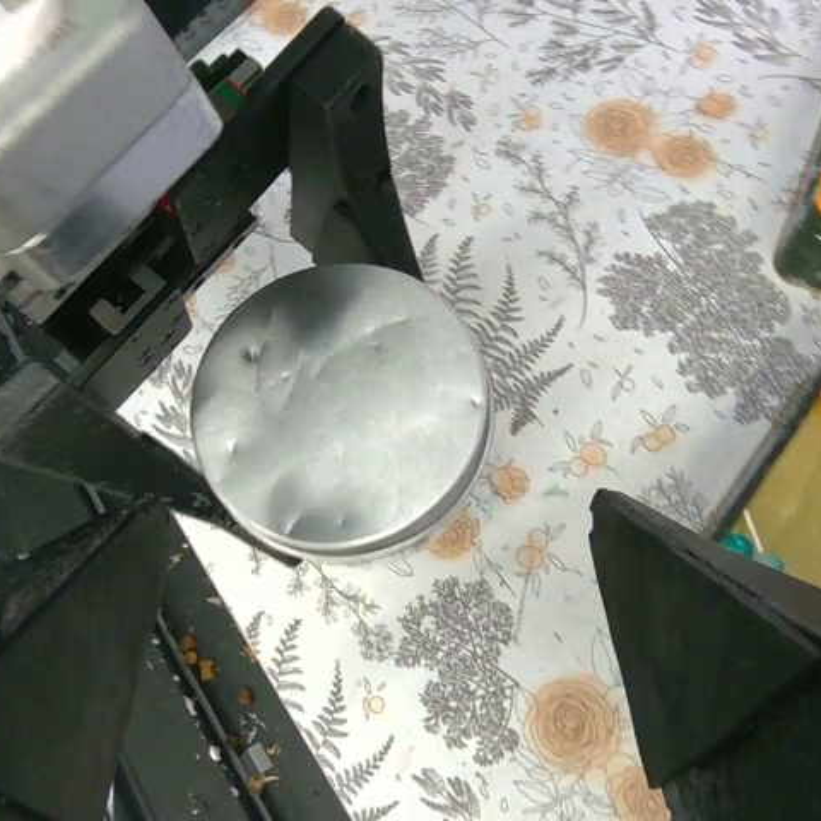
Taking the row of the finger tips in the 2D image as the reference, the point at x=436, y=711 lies below it.
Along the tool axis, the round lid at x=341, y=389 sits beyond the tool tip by 5 cm.
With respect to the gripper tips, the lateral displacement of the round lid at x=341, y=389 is 1 cm to the left.
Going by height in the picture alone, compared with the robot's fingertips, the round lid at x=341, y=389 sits higher.
